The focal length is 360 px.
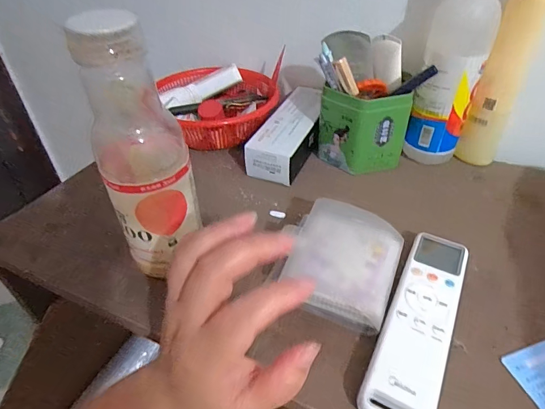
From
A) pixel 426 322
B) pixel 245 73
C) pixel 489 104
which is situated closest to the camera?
pixel 426 322

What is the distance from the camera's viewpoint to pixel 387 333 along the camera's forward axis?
25.9 cm

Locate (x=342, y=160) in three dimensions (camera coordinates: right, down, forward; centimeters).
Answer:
(8.2, -5.2, 42.4)

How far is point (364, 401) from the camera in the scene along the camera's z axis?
0.228 m

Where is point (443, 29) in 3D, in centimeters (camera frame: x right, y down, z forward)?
(16.8, -17.2, 35.9)

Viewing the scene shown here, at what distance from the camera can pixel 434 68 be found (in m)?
0.361

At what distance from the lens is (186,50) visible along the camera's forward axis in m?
0.583

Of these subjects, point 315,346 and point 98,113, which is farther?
point 98,113

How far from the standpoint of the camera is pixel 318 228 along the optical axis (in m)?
0.317

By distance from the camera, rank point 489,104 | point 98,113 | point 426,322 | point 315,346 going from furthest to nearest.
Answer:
point 489,104
point 426,322
point 98,113
point 315,346

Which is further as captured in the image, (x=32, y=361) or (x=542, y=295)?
(x=32, y=361)

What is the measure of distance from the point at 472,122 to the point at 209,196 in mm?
307

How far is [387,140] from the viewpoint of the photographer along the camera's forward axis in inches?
15.84

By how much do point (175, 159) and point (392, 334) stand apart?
0.645 ft

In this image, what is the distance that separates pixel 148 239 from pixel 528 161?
0.818 metres

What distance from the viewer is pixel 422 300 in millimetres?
279

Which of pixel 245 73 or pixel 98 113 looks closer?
pixel 98 113

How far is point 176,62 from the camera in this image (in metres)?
0.577

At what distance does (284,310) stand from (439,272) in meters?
0.175

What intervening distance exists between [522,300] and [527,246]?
6.3cm

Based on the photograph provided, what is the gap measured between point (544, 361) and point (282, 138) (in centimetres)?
30.4

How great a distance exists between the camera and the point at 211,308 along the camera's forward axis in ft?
0.612

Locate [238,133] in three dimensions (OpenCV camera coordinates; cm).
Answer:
(-4.2, -8.8, 45.5)
